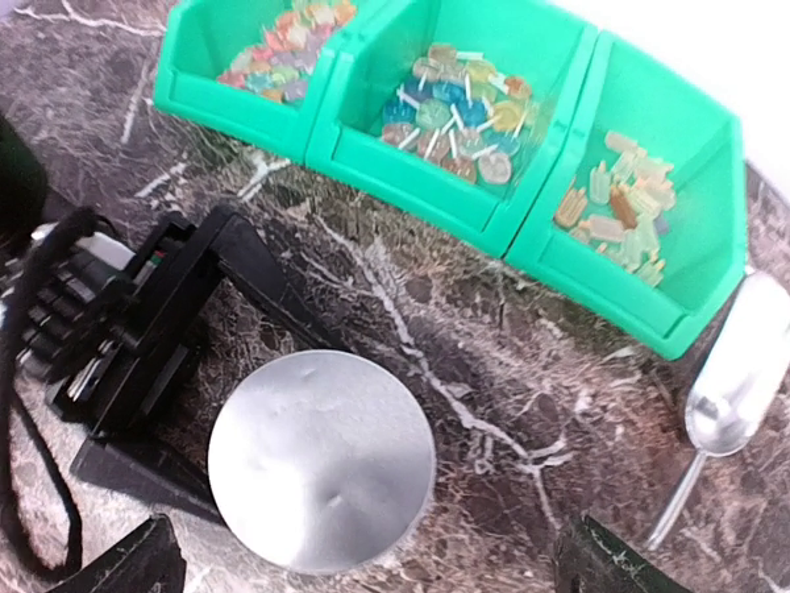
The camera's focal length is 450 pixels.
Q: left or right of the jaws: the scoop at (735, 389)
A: right
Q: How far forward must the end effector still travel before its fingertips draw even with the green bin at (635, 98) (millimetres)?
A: 239 mm
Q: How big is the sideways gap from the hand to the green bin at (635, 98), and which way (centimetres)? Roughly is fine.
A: right by 19 cm
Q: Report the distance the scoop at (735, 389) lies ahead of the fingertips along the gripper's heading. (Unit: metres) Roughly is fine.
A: 0.10 m
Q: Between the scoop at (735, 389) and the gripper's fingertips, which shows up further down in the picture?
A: the gripper's fingertips
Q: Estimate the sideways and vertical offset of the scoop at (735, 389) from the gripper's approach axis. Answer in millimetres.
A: right by 214 mm; down by 37 mm
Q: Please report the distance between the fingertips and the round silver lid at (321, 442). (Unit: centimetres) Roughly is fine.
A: 6 cm
